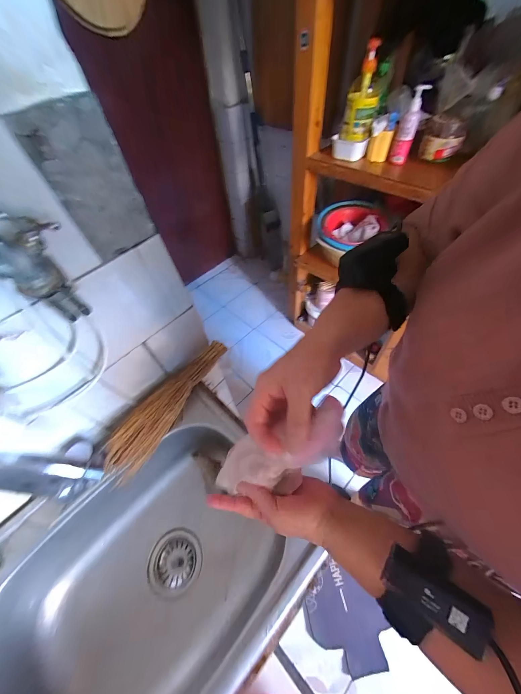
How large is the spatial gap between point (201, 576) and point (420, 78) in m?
1.51

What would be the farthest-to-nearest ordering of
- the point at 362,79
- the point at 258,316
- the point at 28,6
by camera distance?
the point at 258,316 → the point at 362,79 → the point at 28,6

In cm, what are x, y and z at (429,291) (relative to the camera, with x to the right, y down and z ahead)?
(16.3, -5.4, 24.7)

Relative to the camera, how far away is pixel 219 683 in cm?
32.4

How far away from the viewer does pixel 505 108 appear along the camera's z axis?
2.266 feet

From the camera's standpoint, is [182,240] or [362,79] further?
[182,240]

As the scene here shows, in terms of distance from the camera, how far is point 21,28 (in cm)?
21.0

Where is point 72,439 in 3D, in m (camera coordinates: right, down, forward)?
(-0.334, 0.164, 0.453)

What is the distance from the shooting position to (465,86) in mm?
685

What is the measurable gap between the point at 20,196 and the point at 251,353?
1.21 meters

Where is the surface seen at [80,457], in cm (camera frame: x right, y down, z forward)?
(-29.9, 18.3, 42.5)

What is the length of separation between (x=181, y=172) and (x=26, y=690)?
1745 millimetres

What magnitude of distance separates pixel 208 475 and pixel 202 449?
0.06 metres

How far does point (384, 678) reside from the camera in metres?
0.75

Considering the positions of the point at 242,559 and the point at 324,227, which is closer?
the point at 242,559

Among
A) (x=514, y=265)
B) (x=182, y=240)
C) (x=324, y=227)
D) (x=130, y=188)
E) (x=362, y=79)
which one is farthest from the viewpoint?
(x=182, y=240)

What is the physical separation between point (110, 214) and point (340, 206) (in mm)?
994

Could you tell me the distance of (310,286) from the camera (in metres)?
1.26

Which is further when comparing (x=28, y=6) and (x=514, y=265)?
(x=28, y=6)

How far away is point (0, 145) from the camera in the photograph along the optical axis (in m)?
0.22

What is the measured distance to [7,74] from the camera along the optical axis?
8.54 inches

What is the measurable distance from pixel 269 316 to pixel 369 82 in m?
1.07

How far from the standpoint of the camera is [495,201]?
18.8cm
